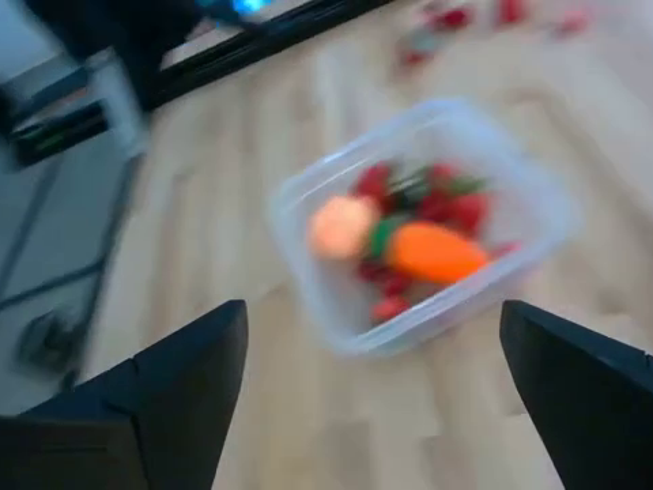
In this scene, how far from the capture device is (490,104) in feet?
1.38

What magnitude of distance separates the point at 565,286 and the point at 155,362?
0.943ft

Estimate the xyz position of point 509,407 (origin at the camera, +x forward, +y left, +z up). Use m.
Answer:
(0.261, -0.111, -0.098)

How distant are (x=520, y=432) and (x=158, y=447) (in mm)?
246

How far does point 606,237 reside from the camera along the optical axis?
0.977 ft

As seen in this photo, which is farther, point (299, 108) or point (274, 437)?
point (299, 108)

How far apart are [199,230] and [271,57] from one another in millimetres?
317

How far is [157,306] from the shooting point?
0.43 meters

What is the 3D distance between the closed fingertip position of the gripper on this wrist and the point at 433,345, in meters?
0.21

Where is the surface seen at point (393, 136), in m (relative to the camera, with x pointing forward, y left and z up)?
(0.360, -0.055, 0.089)

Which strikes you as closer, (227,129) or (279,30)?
(227,129)

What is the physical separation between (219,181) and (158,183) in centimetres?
10.2

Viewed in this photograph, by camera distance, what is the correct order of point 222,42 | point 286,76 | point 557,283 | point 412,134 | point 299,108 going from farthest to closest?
point 222,42
point 286,76
point 299,108
point 412,134
point 557,283

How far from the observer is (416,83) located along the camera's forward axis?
0.48 m

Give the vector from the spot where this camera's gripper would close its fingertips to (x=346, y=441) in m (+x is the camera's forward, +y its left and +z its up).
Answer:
(0.179, 0.002, -0.110)

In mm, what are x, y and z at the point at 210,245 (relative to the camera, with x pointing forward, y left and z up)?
(459, 119, -1)

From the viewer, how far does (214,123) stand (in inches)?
23.81

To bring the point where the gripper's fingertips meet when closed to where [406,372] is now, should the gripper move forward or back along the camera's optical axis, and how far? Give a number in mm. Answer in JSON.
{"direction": "forward", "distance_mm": 191}

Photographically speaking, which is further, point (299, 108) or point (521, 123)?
point (299, 108)

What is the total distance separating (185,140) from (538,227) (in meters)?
0.48

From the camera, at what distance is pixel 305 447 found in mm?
297

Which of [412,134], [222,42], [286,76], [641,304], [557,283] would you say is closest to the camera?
[641,304]

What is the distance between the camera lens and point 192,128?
2.034 ft

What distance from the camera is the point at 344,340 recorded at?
25.3 cm

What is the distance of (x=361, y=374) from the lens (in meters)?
0.31

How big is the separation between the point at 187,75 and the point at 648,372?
73.2 cm

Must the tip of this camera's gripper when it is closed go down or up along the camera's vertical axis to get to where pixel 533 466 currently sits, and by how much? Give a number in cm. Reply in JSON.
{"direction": "down", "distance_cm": 10.5}
